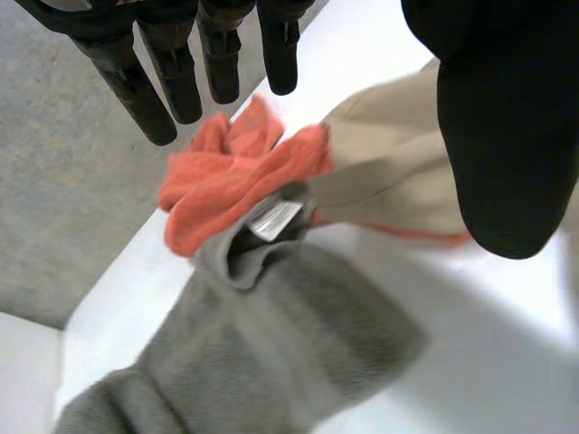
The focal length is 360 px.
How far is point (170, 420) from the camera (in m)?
0.286
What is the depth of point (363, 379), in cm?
23.3
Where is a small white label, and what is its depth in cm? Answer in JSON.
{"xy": [268, 225], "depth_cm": 34.1}
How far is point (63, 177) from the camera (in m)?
0.561
